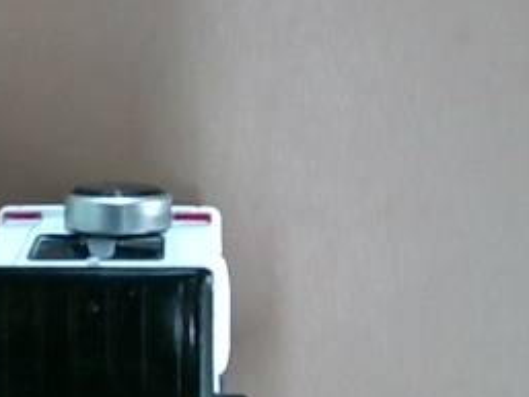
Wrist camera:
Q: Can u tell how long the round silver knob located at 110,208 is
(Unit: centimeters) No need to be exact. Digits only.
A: 2
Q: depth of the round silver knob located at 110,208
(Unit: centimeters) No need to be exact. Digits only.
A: 15
